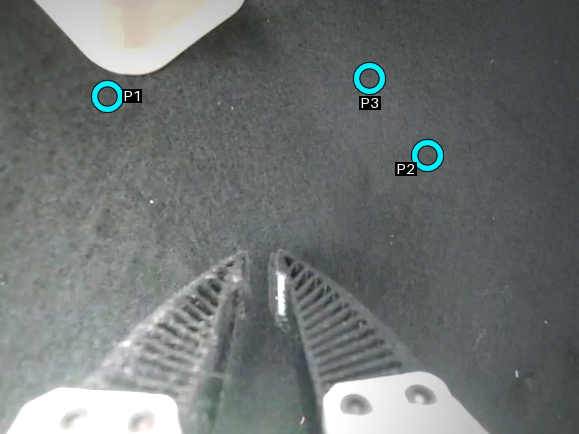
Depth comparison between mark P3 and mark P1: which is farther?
mark P3
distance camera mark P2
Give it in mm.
189 mm
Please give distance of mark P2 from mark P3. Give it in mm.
44 mm
